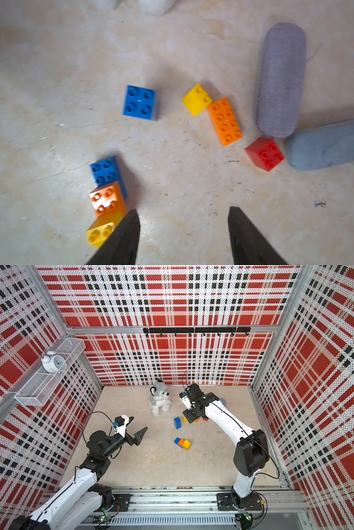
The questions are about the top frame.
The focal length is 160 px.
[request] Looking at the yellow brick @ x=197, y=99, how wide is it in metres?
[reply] 0.035 m
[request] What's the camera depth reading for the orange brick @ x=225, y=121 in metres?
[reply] 0.250 m
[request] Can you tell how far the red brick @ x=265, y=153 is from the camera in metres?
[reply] 0.235 m
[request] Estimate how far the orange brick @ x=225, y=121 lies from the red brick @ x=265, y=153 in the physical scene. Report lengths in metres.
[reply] 0.071 m
